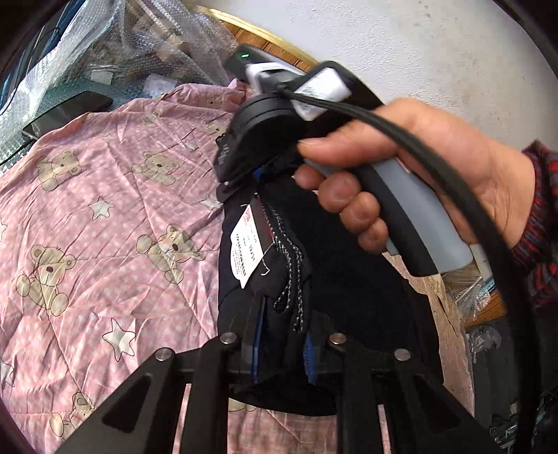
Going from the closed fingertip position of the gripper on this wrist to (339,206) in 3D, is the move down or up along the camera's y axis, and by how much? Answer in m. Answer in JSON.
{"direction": "up", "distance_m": 0.054}

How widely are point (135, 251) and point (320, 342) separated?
0.162m

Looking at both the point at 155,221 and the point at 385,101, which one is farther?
the point at 385,101

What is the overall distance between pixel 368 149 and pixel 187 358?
0.120 metres

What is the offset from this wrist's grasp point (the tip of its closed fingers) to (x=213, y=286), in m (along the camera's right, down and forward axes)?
(-0.058, 0.006, 0.049)

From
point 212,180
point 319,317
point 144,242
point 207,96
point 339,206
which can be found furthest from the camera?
point 207,96

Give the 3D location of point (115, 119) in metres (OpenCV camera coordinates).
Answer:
(-0.234, -0.172, 0.201)

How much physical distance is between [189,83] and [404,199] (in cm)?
44.5

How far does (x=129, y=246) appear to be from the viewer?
0.152 meters

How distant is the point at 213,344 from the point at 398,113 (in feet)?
0.427

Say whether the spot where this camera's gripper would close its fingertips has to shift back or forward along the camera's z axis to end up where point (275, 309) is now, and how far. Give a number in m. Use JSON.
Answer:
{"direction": "back", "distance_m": 0.029}

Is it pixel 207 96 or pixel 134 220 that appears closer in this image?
pixel 134 220

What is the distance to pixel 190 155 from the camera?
0.269 meters

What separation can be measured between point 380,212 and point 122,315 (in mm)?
185

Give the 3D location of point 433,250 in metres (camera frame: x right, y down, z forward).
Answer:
(0.081, 0.005, 0.093)

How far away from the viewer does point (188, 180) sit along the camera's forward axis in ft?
0.779

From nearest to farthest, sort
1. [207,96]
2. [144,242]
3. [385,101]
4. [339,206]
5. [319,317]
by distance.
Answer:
[319,317] < [339,206] < [144,242] < [207,96] < [385,101]

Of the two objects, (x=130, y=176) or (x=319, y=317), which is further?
(x=130, y=176)

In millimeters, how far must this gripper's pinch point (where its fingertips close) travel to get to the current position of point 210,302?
73

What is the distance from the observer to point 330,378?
0.210 feet

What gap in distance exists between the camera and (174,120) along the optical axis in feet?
0.949

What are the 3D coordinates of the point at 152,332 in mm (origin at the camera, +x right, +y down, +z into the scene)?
(-94, 68, 128)

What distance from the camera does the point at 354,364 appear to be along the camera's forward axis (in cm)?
6.2

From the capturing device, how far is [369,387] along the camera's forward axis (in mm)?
51

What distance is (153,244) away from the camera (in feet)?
0.552

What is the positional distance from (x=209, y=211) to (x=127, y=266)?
0.104 metres

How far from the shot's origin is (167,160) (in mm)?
237
